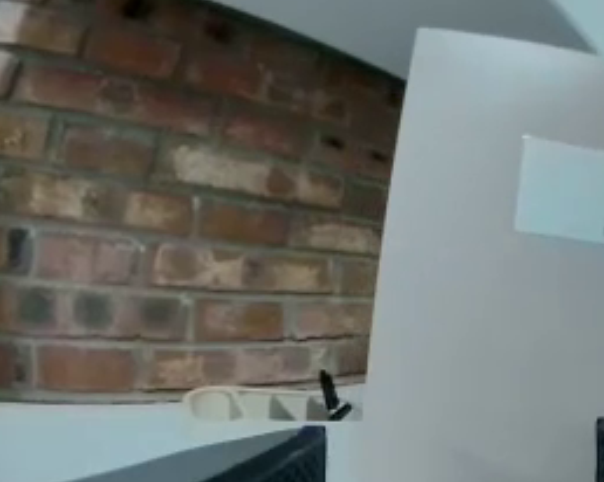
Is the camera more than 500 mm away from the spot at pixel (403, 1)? No.
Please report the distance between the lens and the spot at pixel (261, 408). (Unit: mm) 366 mm.
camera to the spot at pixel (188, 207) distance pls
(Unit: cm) 44.1 cm.
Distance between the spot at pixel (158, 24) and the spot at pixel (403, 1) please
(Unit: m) 0.297 m.
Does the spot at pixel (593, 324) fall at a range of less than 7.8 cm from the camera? No.
